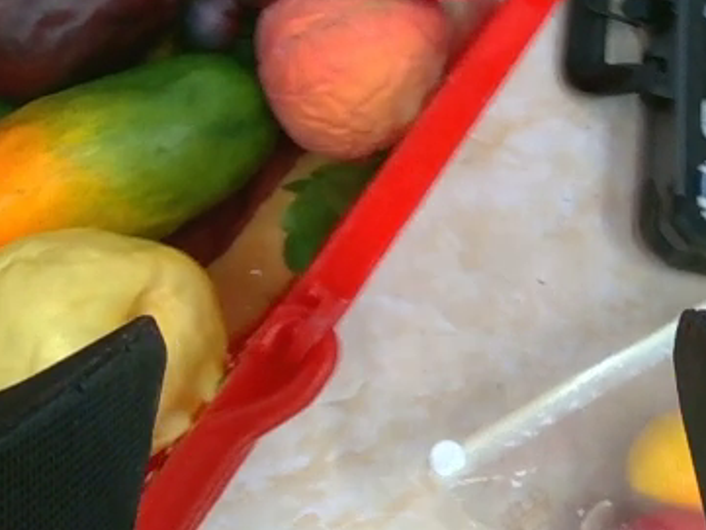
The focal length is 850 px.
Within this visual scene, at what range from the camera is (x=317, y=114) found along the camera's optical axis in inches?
10.88

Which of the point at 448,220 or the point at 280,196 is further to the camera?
the point at 448,220

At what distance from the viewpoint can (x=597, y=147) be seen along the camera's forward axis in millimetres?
521

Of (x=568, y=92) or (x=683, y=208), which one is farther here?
(x=568, y=92)

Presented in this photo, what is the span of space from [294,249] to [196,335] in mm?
77

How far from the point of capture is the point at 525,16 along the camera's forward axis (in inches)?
10.00

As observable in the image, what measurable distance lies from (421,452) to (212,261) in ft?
0.625

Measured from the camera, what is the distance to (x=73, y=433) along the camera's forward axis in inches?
4.39

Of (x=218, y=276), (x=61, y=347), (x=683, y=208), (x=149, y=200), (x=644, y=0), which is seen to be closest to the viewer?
(x=61, y=347)

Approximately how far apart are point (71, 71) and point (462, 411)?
0.890 feet

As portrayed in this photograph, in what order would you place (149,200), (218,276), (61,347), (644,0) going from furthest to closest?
(644,0) → (218,276) → (149,200) → (61,347)

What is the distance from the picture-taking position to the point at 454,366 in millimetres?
461

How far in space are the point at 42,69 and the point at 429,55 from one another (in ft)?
0.406

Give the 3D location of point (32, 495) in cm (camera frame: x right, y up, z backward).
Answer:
(-3.7, -2.6, -10.2)

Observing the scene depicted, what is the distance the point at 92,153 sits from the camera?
0.262 meters

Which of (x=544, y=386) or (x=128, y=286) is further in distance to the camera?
(x=544, y=386)

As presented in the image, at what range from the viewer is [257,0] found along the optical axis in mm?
283

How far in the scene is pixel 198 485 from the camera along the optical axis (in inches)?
7.49

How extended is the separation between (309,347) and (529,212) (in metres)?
0.325

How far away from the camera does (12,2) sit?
26.4 centimetres

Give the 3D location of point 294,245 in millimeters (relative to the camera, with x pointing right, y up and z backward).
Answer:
(-20, 7, -304)

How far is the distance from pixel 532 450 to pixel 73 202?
29.0cm

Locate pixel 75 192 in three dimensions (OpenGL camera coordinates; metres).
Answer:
(-0.083, 0.022, -0.260)
